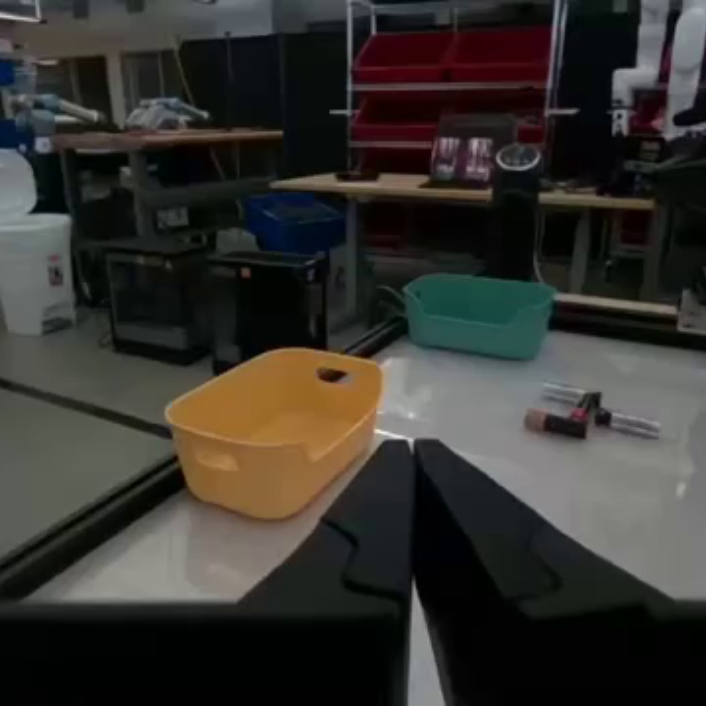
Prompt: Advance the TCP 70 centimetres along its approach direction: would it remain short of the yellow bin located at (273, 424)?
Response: No

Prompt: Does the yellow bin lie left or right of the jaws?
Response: Left

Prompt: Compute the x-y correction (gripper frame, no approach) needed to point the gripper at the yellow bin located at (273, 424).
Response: 7.1 centimetres to the left, then 16.5 centimetres down

